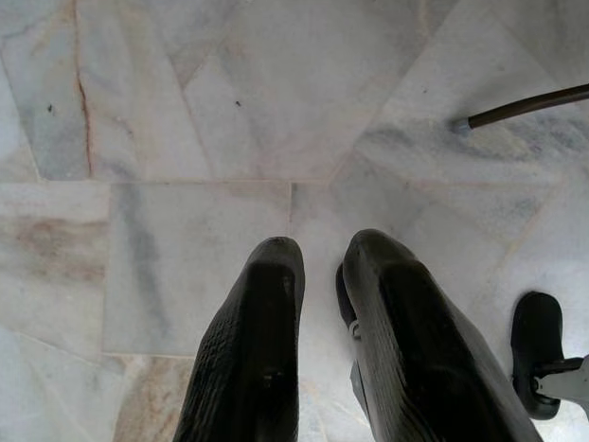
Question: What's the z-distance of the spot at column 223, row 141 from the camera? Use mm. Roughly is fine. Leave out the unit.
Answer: 700

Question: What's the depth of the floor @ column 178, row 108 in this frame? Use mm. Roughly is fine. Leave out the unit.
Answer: 714

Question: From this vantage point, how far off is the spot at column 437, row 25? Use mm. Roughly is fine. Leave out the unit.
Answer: 680

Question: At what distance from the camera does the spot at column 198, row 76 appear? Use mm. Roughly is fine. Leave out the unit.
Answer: 714

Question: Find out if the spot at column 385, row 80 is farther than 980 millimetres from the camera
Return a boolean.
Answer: false

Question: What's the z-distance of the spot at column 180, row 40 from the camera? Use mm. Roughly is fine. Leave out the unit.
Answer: 723

